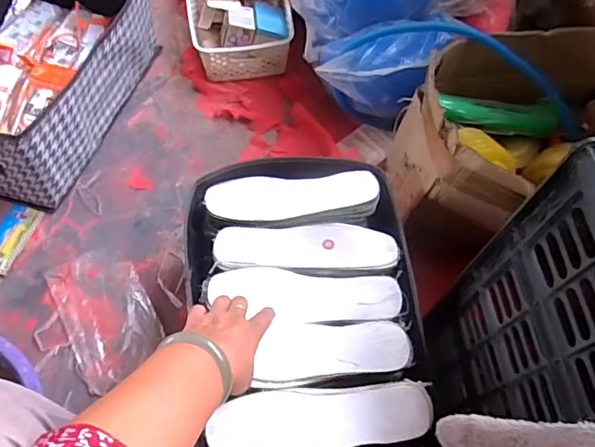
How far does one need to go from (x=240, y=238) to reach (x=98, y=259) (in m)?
0.285

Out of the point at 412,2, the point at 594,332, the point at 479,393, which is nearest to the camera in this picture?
the point at 594,332

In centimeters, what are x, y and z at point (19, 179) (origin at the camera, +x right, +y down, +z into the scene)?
(-43.1, -6.9, 78.2)

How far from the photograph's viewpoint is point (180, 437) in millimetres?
371

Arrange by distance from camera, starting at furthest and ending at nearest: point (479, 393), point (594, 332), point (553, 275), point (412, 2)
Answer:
point (412, 2) → point (479, 393) → point (553, 275) → point (594, 332)

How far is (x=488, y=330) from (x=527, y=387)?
0.083 metres

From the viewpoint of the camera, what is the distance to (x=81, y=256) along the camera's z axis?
0.801 metres

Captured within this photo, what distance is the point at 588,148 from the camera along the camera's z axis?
39.0 cm

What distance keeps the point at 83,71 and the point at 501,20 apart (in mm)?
675

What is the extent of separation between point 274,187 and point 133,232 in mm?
285

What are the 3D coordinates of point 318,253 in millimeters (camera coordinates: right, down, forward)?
(27, 39, 663)

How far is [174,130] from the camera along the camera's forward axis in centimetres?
96.1

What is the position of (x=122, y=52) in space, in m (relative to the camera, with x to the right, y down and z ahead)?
(-0.304, -0.296, 0.884)

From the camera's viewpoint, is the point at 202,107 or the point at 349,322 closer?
the point at 349,322

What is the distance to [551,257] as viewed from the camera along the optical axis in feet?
1.482

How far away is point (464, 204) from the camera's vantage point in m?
0.690

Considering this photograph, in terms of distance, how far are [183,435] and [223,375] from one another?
0.079m

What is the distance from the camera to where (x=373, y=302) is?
0.635m

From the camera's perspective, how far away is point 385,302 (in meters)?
0.632

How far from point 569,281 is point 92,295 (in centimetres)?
65.8

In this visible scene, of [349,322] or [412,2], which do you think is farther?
[412,2]

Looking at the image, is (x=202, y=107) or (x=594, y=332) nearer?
(x=594, y=332)

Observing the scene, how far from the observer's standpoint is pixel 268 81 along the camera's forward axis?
1.043 metres
